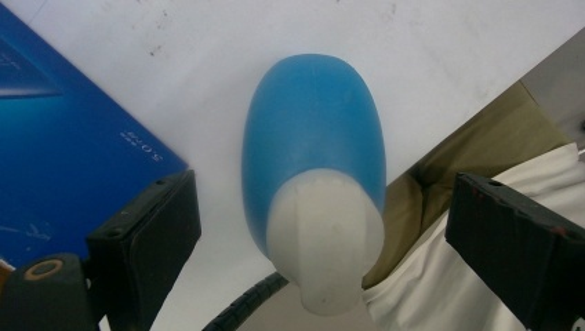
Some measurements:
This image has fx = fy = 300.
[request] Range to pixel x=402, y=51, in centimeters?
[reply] 23.0
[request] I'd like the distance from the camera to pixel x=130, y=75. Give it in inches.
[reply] 9.0
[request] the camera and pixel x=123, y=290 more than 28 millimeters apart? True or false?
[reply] true
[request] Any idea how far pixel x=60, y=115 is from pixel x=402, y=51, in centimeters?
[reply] 23.3
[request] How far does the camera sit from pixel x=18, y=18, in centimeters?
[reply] 21.0
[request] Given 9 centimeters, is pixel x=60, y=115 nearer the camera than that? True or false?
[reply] false
